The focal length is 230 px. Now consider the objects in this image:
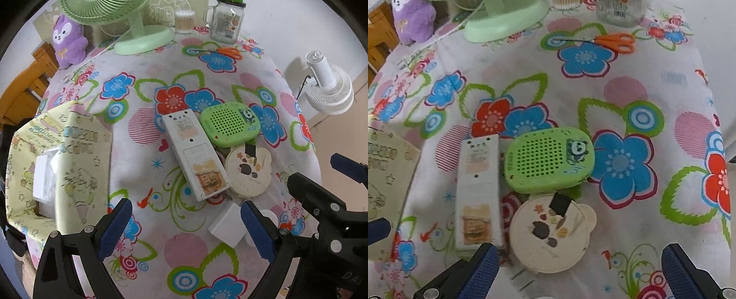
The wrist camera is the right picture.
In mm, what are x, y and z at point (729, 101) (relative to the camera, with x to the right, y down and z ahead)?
(558, -183, 570)

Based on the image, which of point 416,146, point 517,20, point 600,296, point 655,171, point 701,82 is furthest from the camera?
point 517,20

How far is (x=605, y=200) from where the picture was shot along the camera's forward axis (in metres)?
0.211

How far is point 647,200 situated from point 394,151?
0.291m

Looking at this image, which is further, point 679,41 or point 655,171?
point 679,41

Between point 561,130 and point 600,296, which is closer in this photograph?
point 600,296

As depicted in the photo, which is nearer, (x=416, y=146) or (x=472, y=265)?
(x=472, y=265)

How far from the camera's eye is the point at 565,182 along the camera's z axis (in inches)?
8.28

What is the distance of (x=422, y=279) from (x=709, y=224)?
31.7cm

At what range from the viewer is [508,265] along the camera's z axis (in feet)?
0.646

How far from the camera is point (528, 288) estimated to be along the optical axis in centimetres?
18.3

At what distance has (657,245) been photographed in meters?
0.181

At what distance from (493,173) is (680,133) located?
0.678 feet

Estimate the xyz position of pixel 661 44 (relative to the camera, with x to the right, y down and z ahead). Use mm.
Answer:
(166, -177, 312)

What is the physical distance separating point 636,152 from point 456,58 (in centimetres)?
34.9

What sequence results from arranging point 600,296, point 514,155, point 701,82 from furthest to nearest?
point 701,82, point 514,155, point 600,296

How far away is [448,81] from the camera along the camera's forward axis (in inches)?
13.44

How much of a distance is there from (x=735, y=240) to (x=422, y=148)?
1176 mm

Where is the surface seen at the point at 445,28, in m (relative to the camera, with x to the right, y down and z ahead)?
(-0.264, -0.303, 0.465)

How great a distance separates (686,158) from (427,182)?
305 millimetres

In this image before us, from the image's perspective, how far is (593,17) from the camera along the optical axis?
0.371m

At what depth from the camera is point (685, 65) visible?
284 millimetres

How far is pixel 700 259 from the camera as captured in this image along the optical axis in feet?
0.541
